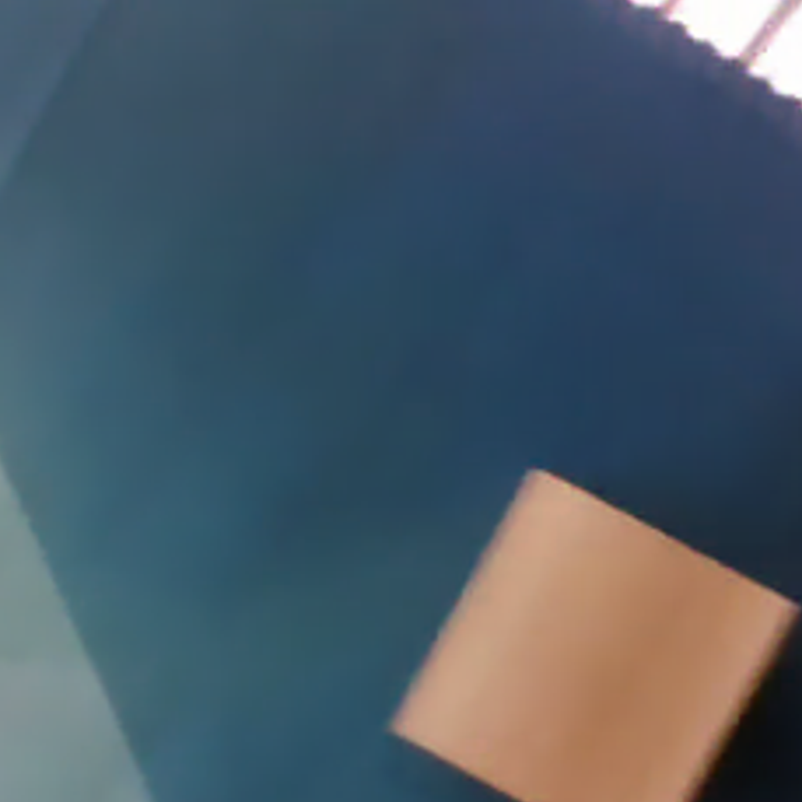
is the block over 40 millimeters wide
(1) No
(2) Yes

2

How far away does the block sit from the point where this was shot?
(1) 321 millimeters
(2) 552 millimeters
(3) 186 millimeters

1

